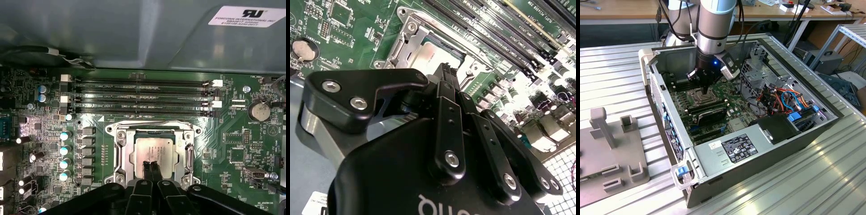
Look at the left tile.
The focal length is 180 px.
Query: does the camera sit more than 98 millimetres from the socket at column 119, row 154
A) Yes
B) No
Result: A
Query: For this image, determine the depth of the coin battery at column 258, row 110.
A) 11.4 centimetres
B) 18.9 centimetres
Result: B
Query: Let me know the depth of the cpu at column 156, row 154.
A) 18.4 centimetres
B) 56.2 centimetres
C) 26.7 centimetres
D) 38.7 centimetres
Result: A
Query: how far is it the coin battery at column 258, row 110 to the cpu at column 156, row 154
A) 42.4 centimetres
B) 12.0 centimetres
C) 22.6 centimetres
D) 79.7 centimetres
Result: B
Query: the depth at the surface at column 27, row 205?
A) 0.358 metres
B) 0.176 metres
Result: B
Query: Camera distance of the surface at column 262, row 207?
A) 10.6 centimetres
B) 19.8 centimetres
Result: B
